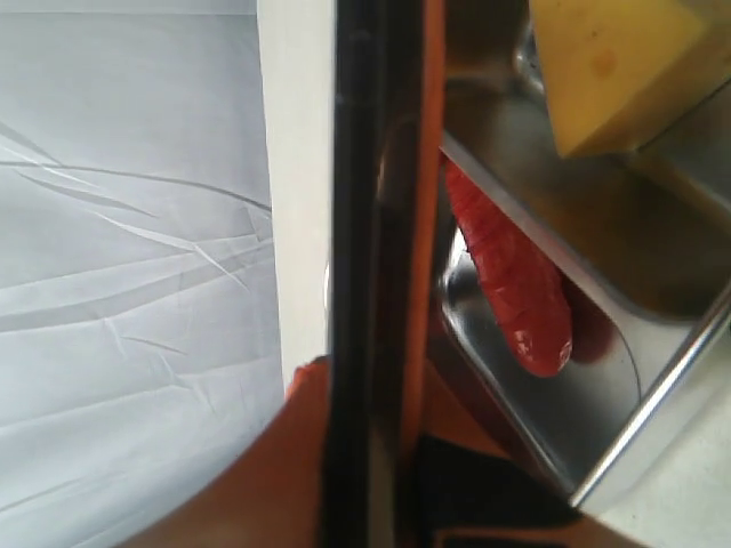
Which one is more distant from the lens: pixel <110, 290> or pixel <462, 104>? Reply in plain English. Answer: Checking pixel <110, 290> against pixel <462, 104>, the farther from the camera turns out to be pixel <110, 290>.
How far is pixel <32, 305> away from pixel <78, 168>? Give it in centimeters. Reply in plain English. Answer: The Euclidean distance from pixel <32, 305> to pixel <78, 168> measures 14.8 centimeters.
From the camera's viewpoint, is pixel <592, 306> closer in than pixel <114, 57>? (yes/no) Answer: yes
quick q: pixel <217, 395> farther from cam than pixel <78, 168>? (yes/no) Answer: yes
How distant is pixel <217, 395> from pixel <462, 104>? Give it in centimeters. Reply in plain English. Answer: distance from pixel <462, 104> to pixel <217, 395> is roughly 57.5 centimeters
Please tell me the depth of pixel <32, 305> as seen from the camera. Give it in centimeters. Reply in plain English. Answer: The camera depth at pixel <32, 305> is 57.8 centimeters.
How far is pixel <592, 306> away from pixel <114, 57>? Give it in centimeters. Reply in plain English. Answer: The distance separating pixel <592, 306> and pixel <114, 57> is roughly 51.5 centimeters.
